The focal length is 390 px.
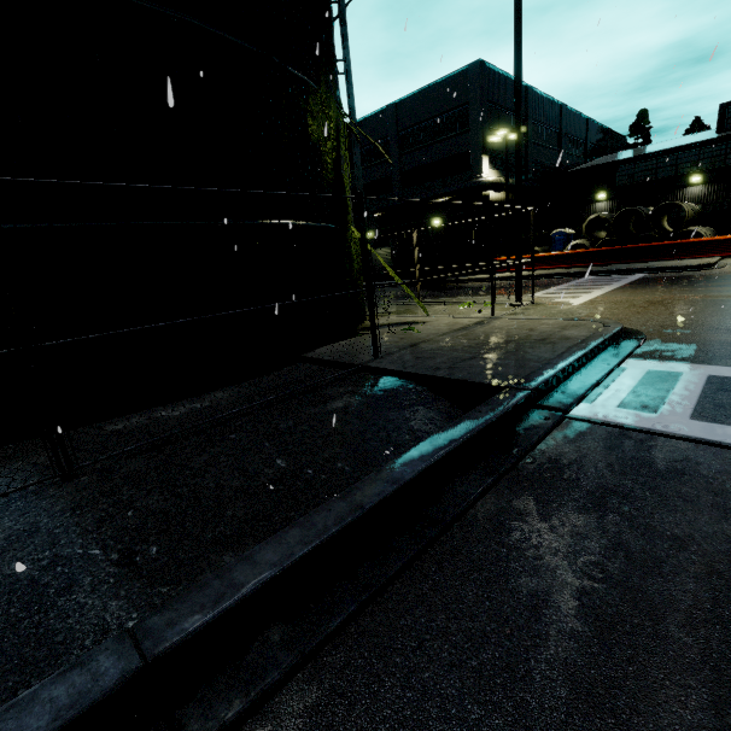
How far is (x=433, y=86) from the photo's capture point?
3078 centimetres

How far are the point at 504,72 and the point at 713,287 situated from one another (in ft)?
86.2

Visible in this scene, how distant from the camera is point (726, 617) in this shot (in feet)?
6.93

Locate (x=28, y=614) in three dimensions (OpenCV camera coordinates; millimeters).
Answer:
(-2320, 1715, 2623)

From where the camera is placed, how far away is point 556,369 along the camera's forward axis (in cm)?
562

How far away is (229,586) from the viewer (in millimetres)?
2292

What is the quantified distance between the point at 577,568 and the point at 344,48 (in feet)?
48.2

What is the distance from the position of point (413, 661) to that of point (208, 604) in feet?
3.86

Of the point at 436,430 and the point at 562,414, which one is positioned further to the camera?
the point at 436,430

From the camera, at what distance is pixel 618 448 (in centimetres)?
391

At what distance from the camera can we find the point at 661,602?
2232 millimetres

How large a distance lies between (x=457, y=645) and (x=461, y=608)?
0.80 ft

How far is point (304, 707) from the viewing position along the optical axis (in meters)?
1.88

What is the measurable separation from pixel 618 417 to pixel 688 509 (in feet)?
5.77

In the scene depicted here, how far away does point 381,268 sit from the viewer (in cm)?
3974

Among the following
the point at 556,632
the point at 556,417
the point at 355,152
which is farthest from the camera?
the point at 355,152

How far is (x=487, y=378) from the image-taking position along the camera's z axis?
18.6 feet

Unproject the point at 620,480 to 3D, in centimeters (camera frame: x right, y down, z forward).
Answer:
(223, 101, 339)

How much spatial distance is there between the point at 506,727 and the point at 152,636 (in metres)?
1.79

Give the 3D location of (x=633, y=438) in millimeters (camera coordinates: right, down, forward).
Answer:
(2814, 767, 4068)

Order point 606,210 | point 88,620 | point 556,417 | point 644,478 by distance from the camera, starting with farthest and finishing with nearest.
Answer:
point 606,210, point 556,417, point 644,478, point 88,620

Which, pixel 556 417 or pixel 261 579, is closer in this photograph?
pixel 261 579

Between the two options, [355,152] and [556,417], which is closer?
[556,417]
